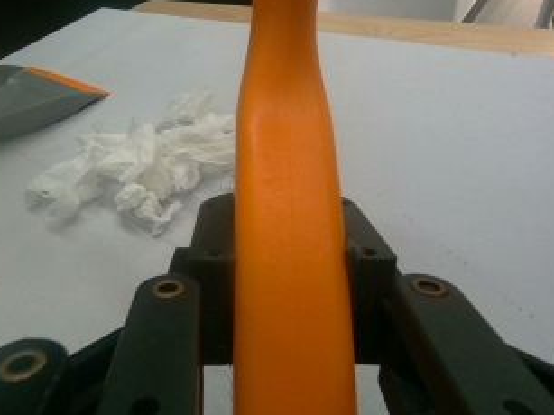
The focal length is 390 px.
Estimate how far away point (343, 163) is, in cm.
26.9
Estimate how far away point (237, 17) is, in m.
0.55
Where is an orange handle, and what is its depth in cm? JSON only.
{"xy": [295, 345], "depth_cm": 7.0}
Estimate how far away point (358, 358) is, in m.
0.08
